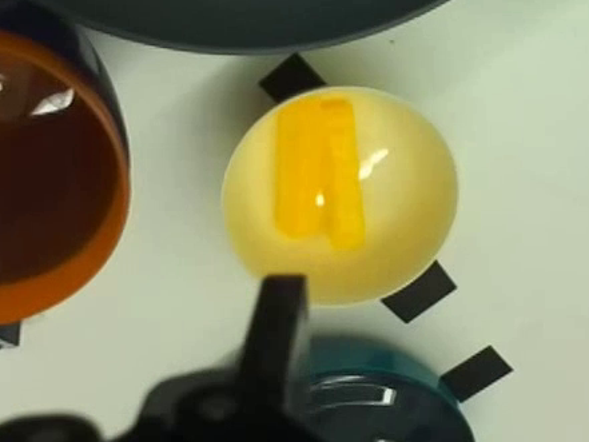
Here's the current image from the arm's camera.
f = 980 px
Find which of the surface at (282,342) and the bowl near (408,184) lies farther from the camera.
bowl near (408,184)

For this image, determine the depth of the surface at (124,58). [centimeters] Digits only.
34

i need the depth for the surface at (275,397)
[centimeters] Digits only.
12

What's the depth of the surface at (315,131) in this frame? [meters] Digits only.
0.34

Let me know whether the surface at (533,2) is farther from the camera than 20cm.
yes

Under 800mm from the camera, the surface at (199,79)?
yes

